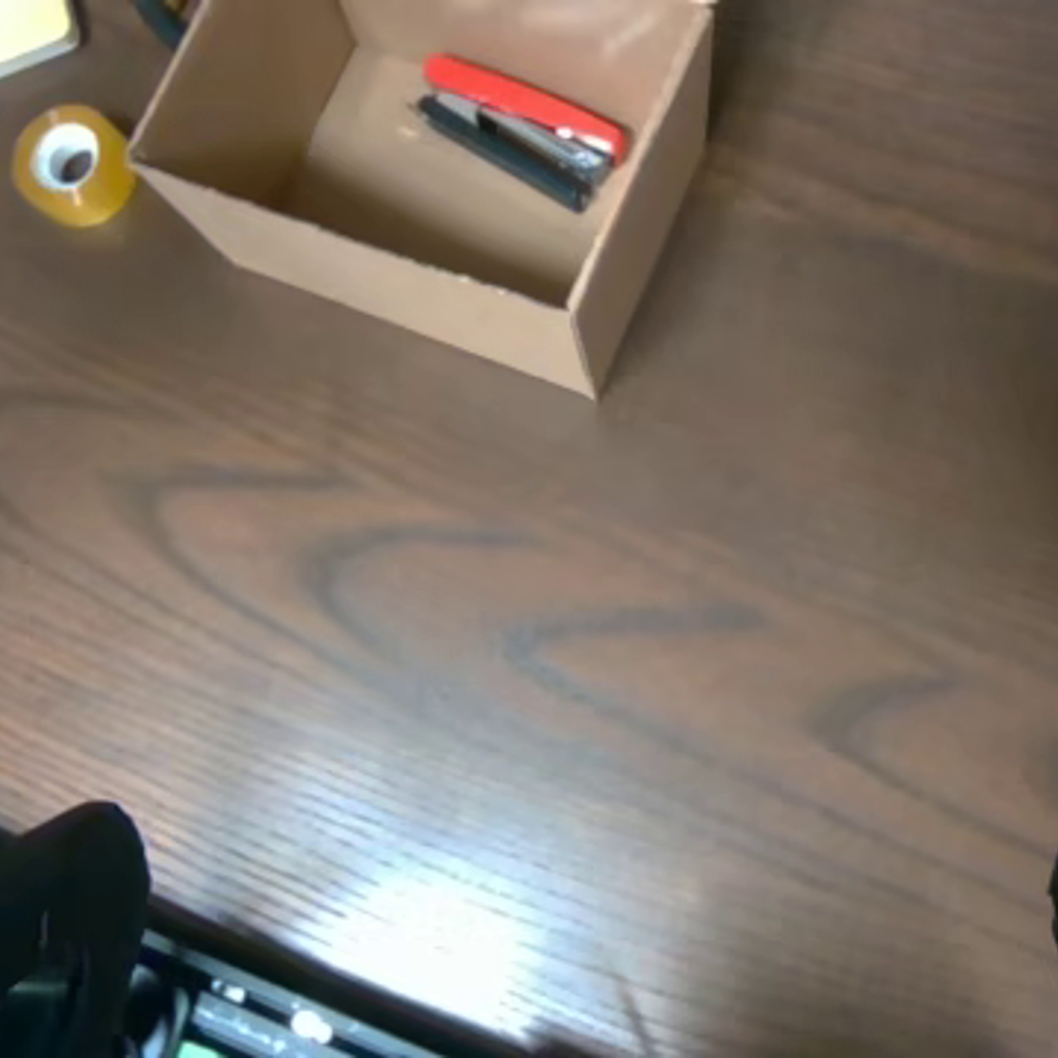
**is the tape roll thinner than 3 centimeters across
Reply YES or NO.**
NO

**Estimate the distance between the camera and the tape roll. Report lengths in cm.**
around 47.3 centimeters

